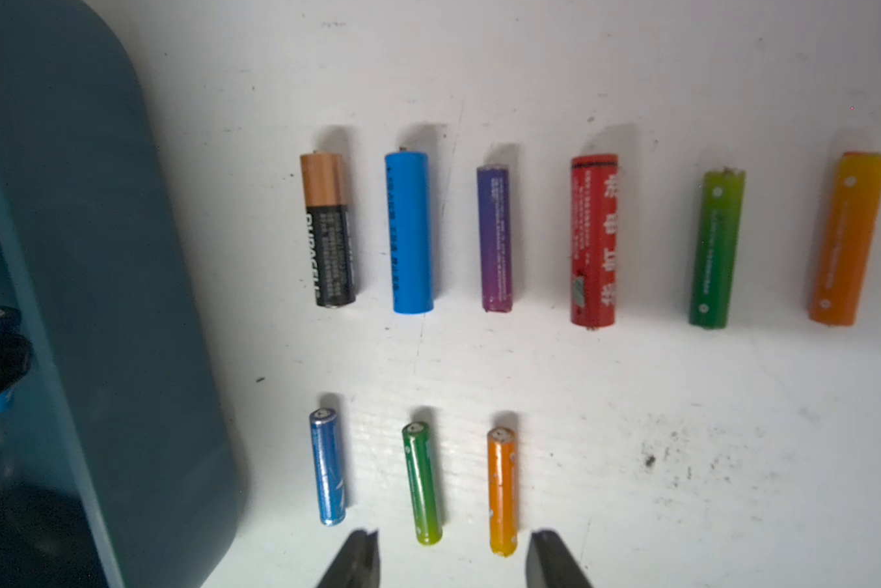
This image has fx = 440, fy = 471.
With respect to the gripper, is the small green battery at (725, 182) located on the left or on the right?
right
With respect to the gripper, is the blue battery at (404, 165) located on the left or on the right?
left
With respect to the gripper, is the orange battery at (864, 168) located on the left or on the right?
right
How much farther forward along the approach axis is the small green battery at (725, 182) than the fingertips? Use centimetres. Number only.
6.1
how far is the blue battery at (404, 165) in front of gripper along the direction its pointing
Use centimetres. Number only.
7.7
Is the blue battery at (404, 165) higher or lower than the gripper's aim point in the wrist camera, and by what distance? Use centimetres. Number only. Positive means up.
+6.4
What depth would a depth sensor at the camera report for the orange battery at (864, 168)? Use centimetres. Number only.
11.4
